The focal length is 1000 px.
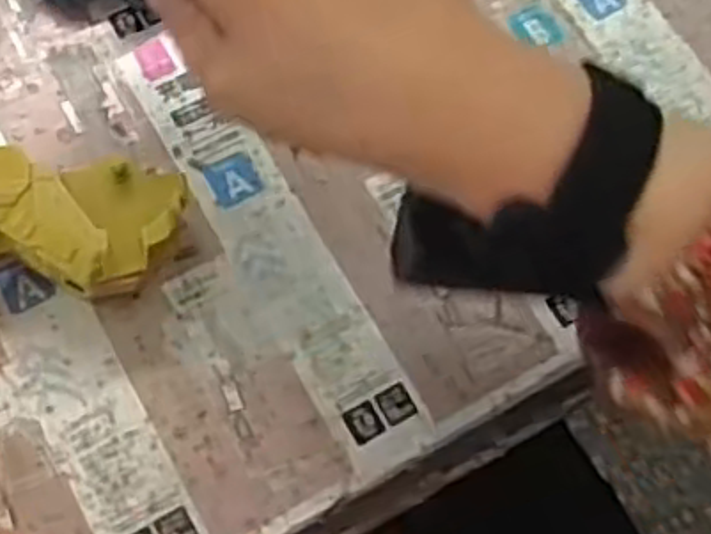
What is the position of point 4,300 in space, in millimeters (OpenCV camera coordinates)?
(-136, 15, 375)

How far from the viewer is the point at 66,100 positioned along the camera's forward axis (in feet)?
1.317

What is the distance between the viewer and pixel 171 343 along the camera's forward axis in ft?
1.274

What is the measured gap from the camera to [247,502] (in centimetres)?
38.3

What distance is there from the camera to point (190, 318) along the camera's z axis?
39.3 cm

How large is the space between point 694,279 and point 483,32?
3.46 inches

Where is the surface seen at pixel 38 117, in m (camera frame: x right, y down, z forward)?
(-0.132, -0.061, 0.396)

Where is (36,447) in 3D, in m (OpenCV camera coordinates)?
(-0.119, 0.068, 0.366)

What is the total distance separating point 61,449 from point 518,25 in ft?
0.877

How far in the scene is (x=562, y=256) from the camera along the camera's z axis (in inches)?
17.06

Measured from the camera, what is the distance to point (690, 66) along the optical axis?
0.474 meters

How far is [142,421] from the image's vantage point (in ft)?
1.245

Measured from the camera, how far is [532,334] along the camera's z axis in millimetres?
429

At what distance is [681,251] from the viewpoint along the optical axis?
305 millimetres

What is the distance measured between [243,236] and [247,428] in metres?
0.074
